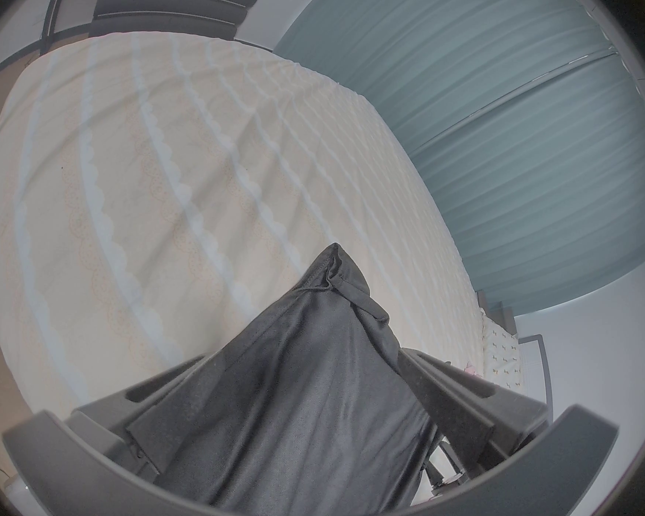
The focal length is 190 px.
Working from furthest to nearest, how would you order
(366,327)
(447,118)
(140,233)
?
(447,118) > (366,327) > (140,233)

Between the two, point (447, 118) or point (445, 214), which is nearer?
point (447, 118)

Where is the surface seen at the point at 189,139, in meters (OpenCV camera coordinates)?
(-0.148, -0.136, 0.165)

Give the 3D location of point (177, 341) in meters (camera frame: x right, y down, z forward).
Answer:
(-0.109, 0.063, 0.114)

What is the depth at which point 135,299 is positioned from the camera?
10.2 cm

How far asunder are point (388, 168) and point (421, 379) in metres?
0.665

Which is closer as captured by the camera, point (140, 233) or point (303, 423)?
point (140, 233)

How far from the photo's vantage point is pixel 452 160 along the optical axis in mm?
1125

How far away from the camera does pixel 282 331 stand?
0.569ft

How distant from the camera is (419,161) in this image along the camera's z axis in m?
1.253

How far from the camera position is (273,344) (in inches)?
6.41

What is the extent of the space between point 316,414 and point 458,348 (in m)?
0.629

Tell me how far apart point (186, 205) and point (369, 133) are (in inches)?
27.69

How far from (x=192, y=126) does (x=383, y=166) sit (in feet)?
1.766

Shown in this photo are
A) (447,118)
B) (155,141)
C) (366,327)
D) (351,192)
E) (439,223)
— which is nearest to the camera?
(155,141)

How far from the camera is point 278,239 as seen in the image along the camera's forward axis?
208 millimetres

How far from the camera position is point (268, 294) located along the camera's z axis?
7.09 inches

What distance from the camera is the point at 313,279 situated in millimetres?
213

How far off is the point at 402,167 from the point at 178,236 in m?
0.872

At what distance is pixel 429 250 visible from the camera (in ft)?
1.935

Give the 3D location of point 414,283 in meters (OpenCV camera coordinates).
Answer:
(0.215, 0.058, 0.422)

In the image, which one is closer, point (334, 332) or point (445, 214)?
point (334, 332)

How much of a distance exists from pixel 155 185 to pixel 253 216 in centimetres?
10.3
